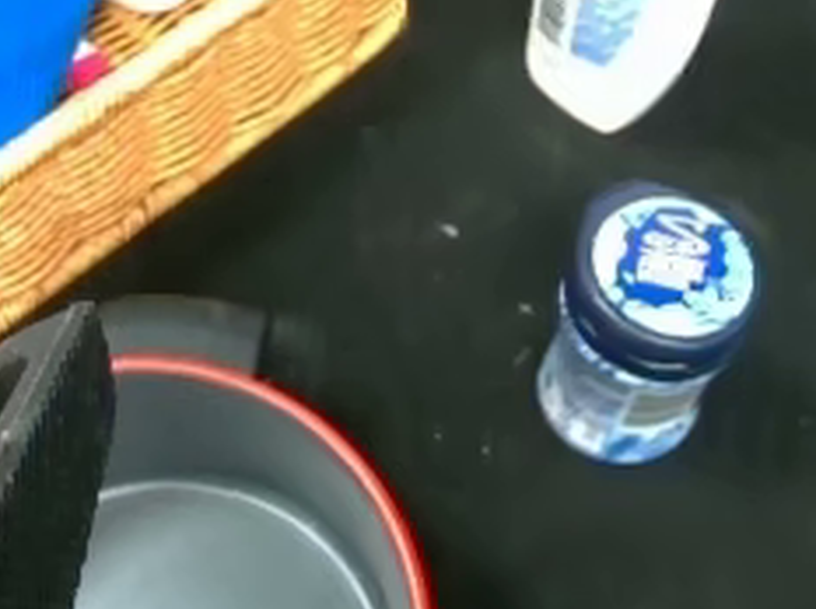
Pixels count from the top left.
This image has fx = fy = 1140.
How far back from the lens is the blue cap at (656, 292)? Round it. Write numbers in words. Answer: twenty-eight centimetres
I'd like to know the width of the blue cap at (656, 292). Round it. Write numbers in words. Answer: five centimetres
